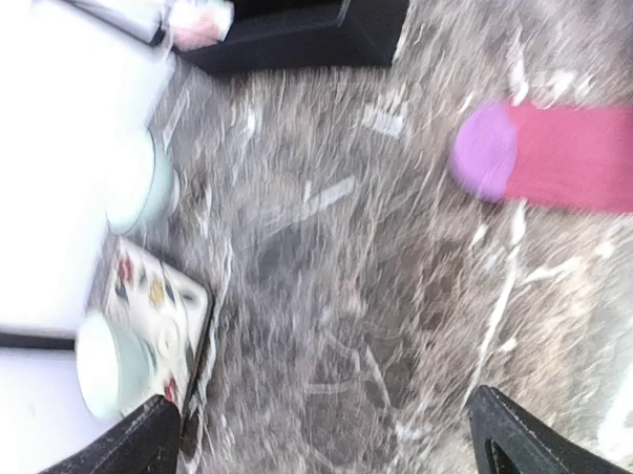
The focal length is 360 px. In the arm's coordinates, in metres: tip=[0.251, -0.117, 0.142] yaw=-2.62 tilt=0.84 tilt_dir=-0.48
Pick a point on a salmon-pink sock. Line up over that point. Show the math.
Salmon-pink sock: at (589, 158)
Where the gripper would land: (439, 359)
Gap right in the image ≈ 0.111 m
Gap up in the image ≈ 0.110 m
Image right, in the arm's axes = (cos(yaw), sin(yaw)) = (cos(-2.62), sin(-2.62)) = (-0.867, -0.498)
Image up, in the arm's axes = (-sin(yaw), cos(yaw)) = (0.498, -0.867)
Move = gap right × image right + gap up × image up = 0.111 × (-0.867, -0.498) + 0.110 × (0.498, -0.867) = (-0.041, -0.151) m
New position = tip + move = (0.251, -0.117) + (-0.041, -0.151) = (0.210, -0.268) m
Length of the move = √((-0.041)² + (-0.151)²) = 0.156 m
Lined up to begin with (within 0.02 m)? 0.156 ≥ 0.02, so no
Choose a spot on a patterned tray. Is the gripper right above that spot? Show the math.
Patterned tray: at (154, 300)
Where the gripper would land: (439, 359)
Gap right in the image ≈ -0.298 m
Gap up in the image ≈ 0.046 m
Image right, in the arm's axes = (cos(yaw), sin(yaw)) = (cos(-2.62), sin(-2.62)) = (-0.867, -0.498)
Image up, in the arm's axes = (-sin(yaw), cos(yaw)) = (0.498, -0.867)
Move = gap right × image right + gap up × image up = -0.298 × (-0.867, -0.498) + 0.046 × (0.498, -0.867) = (0.281, 0.109) m
New position = tip + move = (0.251, -0.117) + (0.281, 0.109) = (0.532, -0.008) m
Length of the move = √(0.281² + 0.109²) = 0.301 m
Lined up (within 0.02 m)? 0.301 ≥ 0.02, so no
